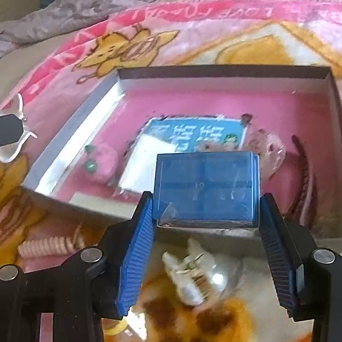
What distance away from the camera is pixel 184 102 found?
1.195ft

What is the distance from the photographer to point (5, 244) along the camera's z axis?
0.280 meters

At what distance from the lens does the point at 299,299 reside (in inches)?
2.53

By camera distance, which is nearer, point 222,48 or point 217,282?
point 217,282

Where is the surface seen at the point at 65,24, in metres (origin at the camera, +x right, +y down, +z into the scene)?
(-0.369, -0.469, 0.827)

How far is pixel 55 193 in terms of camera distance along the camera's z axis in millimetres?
311

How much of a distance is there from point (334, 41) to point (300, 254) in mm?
455

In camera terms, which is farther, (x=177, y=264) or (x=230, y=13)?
(x=230, y=13)

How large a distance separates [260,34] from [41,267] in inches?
19.01

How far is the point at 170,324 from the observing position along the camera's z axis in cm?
19.4

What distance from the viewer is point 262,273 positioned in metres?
0.201

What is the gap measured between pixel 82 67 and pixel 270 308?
51.7 cm

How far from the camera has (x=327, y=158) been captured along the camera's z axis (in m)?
0.247

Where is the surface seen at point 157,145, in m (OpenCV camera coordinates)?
(-0.015, -0.026, 0.299)

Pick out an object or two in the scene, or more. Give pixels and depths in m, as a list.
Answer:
- dark clip (306,192): 0.198 m
- small blue case (208,190): 0.108 m

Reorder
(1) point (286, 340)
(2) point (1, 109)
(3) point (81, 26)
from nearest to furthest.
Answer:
1. (1) point (286, 340)
2. (2) point (1, 109)
3. (3) point (81, 26)

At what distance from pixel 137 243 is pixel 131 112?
0.307m

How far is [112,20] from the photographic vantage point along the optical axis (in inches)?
24.19
